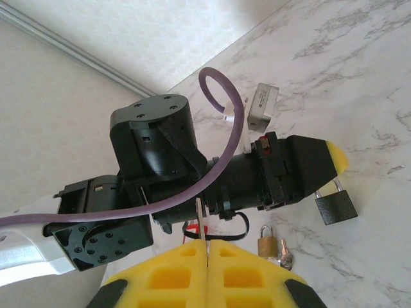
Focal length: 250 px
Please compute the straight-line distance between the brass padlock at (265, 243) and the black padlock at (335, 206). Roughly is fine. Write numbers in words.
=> ninety-six millimetres
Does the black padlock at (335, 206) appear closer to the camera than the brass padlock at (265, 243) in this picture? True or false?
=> true
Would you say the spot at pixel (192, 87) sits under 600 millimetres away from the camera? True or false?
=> false
